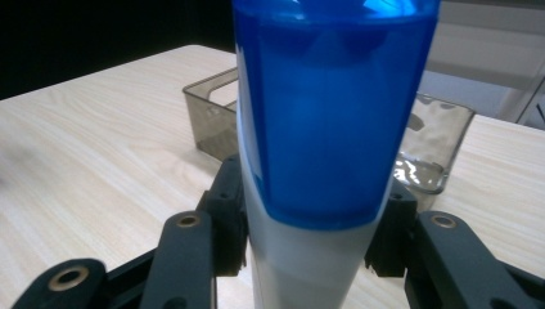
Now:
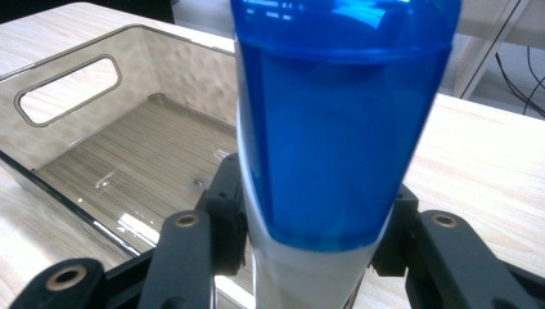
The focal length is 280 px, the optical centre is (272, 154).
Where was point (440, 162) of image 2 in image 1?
[490, 158]
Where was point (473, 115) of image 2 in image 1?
[516, 131]
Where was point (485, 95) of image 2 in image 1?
hidden
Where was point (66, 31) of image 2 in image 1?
[191, 63]
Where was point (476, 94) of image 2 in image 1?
hidden
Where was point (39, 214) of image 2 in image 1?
[216, 166]
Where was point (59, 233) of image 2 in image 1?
hidden
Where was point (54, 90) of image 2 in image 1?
hidden
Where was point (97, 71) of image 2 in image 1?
[223, 89]
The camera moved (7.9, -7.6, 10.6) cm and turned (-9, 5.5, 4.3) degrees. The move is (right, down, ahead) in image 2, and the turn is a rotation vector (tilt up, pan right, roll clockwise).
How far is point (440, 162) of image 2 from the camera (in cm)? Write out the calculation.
Match in image 1: (490, 158)
Lens distortion: small
Without the rotation = (490, 158) rotated by (9, -5.5, -4.3) degrees = (450, 100)
Shift in y = 100 - 162 = -62 px
Pixels from centre = 100 - 154 = -54 px
Depth = (focal length * move down - pixels from centre * move ahead) / shift = (280 * (-7.6) - (-54) * 10.6) / (-62) = (-2128 - (-572.4)) / (-62) = -1555.6 / (-62) = 25.1 cm
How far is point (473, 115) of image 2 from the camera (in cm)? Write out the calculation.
Match in image 1: (516, 131)
Lens distortion: small
Without the rotation = (516, 131) rotated by (9, -5.5, -4.3) degrees = (475, 73)
Shift in y = 73 - 115 = -42 px
Pixels from centre = 73 - 154 = -81 px
Depth = (focal length * move down - pixels from centre * move ahead) / shift = (280 * (-7.6) - (-81) * 10.6) / (-42) = (-2128 - (-858.6)) / (-42) = -1269.4 / (-42) = 30.2 cm
